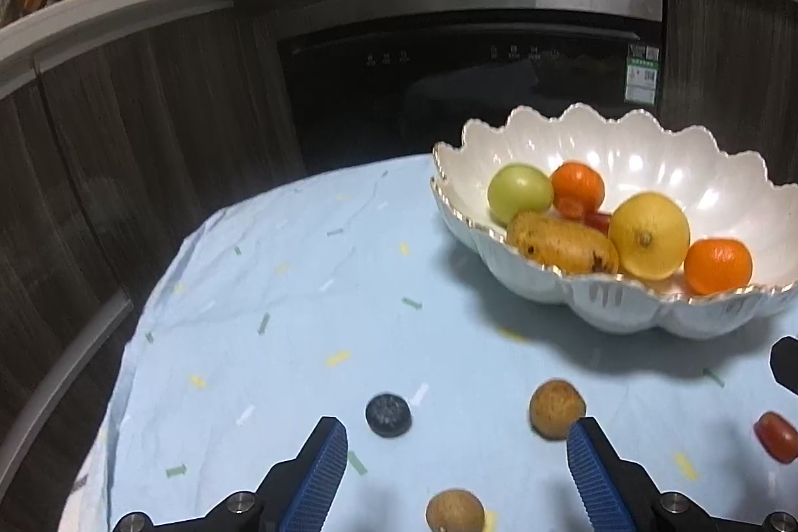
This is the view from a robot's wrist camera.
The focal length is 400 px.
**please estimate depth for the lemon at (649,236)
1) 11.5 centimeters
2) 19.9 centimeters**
2) 19.9 centimeters

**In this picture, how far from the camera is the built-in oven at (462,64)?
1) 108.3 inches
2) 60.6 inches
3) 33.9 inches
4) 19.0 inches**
4) 19.0 inches

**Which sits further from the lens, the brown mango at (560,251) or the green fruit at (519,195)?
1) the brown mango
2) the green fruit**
2) the green fruit

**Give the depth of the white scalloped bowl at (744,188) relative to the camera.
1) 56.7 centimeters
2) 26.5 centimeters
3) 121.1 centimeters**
2) 26.5 centimeters

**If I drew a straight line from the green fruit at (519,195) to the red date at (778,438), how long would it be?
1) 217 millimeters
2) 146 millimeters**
1) 217 millimeters

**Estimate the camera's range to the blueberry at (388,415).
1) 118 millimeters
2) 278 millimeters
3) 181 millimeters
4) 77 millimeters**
3) 181 millimeters

